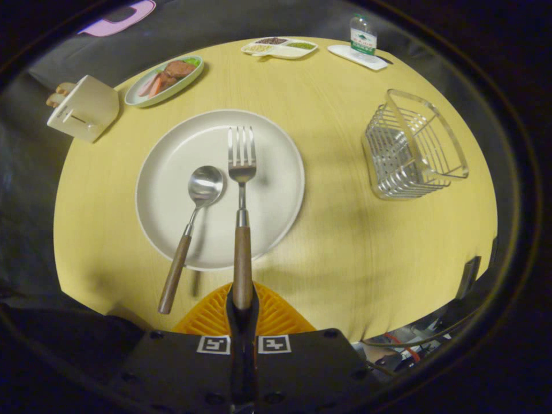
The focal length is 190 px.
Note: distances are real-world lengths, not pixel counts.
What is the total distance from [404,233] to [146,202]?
1.106ft

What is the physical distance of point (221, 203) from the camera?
0.690ft

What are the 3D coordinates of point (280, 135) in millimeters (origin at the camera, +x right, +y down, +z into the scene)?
(8, -95, 205)

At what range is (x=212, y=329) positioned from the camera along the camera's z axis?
0.236ft

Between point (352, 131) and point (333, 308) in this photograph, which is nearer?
point (333, 308)

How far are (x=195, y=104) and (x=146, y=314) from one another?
1.295 ft

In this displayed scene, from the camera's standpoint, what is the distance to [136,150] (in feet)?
0.79

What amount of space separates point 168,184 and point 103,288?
0.25m

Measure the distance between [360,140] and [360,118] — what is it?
5.4 cm

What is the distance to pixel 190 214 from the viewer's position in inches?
8.14

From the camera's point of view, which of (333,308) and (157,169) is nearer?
(333,308)

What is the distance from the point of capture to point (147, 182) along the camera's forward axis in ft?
0.68

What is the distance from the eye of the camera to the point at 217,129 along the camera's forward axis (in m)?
0.23

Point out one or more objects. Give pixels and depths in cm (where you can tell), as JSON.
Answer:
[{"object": "yellow table", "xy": [350, 253], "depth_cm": 19.7}, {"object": "wire cutlery holder", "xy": [413, 146]}, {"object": "round white plate", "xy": [275, 190], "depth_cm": 20.9}, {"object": "steel fork", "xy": [242, 190]}, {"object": "wooden-handled spoon", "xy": [206, 184], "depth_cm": 20.6}]

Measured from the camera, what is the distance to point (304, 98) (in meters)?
0.25

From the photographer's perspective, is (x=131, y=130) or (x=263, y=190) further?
(x=131, y=130)

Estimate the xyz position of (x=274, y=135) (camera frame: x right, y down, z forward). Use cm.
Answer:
(0.1, -9.9, 21.3)

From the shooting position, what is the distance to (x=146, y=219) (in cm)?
19.4
